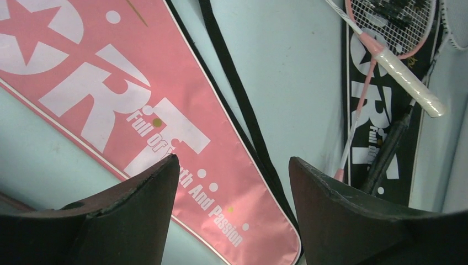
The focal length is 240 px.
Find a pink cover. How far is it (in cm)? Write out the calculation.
Location: (101, 69)
Edges: (114, 173), (199, 65)
Apparent size = sqrt((199 - 114)^2 + (173 - 65)^2) = 137 px
Physical size: about 17.2 cm
Distance = focal length * physical size / apparent size = 240 * 17.2 / 137 = 30.1 cm
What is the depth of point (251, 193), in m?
0.34
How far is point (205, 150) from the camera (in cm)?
31.7
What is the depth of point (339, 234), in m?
0.08
